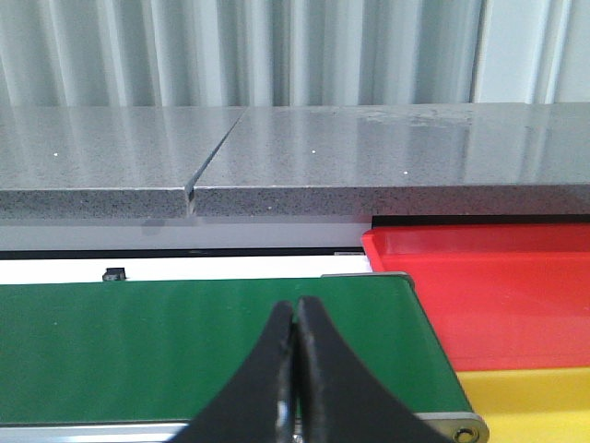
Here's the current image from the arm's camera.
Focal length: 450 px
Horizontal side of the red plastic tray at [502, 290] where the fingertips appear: left
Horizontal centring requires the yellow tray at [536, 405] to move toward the left.
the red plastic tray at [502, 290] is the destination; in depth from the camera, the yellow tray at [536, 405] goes farther
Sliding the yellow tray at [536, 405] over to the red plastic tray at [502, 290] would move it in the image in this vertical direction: up.
